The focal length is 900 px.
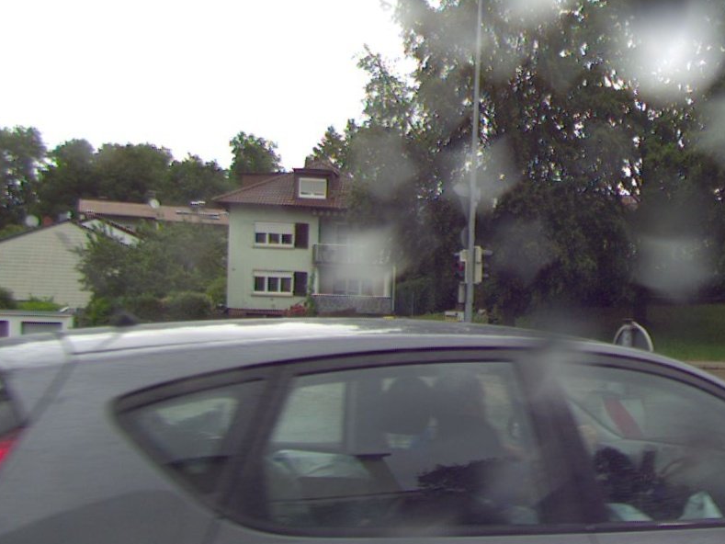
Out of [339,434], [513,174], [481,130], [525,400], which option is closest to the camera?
[525,400]

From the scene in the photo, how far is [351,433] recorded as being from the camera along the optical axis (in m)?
3.39

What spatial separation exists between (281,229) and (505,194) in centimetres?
2315

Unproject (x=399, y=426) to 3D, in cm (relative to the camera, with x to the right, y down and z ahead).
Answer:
(13, 52, 318)

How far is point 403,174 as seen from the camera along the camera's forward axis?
115 feet

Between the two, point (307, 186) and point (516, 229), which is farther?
point (307, 186)

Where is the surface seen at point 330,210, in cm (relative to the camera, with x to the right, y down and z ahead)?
(-178, -345, 5555)

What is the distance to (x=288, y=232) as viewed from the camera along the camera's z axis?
5482cm

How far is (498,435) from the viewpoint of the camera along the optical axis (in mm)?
3598

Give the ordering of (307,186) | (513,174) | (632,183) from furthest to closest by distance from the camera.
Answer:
(307,186), (632,183), (513,174)

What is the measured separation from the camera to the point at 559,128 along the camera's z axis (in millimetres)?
39985

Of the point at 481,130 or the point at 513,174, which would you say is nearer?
the point at 513,174

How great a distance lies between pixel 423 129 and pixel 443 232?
3850 mm

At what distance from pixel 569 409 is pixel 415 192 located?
3208 centimetres

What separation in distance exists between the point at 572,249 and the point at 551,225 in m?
1.29

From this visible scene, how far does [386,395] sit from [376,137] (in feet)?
103

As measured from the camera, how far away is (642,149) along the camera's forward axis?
121ft

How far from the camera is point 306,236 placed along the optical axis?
54637 millimetres

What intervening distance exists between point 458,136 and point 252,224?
22.1 meters

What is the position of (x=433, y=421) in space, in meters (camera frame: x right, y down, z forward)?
(0.22, 0.46, 2.87)

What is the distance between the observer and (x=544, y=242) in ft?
115

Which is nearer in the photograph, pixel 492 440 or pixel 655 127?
pixel 492 440

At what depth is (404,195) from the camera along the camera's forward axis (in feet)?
116
